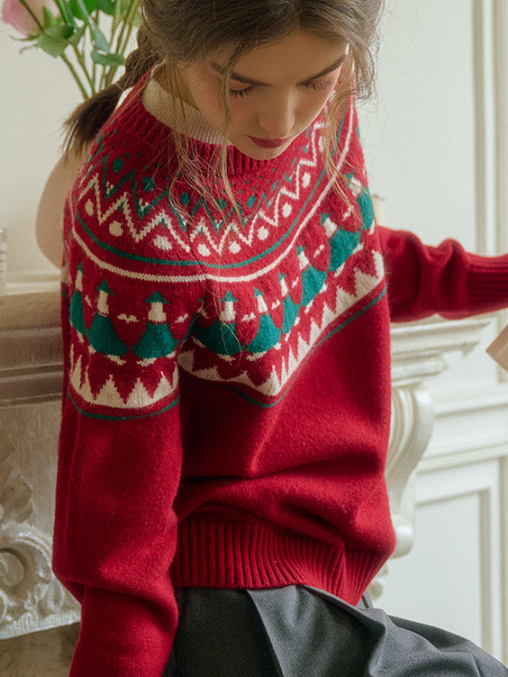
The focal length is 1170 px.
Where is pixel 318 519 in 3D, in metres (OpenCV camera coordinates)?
(0.06, 0.17, 1.11)

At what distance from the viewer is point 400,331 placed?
1.46 metres

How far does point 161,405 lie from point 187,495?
12 centimetres

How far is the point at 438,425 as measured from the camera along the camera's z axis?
2025 mm

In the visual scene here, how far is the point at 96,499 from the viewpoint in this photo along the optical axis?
95 cm

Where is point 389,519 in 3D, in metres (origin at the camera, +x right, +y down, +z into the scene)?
(0.14, 0.18, 1.17)

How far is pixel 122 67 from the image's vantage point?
1452mm

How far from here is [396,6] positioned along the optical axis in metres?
1.95

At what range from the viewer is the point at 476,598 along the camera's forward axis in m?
2.13

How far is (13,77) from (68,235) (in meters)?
0.48

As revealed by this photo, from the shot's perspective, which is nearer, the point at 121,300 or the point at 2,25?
the point at 121,300

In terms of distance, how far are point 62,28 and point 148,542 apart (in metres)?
0.65

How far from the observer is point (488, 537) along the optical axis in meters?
2.13

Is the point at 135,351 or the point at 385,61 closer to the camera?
the point at 135,351

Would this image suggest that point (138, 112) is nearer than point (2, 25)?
Yes

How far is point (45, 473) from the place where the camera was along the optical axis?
1.30m

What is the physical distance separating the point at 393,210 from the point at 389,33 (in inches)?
11.5

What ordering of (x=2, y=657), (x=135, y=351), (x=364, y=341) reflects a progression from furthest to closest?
(x=2, y=657) → (x=364, y=341) → (x=135, y=351)

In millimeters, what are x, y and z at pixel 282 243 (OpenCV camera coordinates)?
(27, -90, 1102)

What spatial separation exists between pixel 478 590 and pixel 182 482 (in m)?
1.20

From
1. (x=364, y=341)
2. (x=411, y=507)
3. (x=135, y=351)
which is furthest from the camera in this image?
(x=411, y=507)

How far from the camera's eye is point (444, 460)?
202cm

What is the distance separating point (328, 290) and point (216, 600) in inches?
12.7
